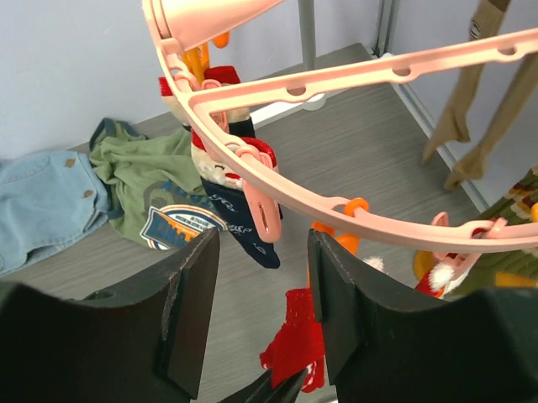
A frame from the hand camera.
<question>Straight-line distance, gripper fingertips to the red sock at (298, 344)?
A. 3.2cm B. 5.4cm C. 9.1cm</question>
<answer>C. 9.1cm</answer>
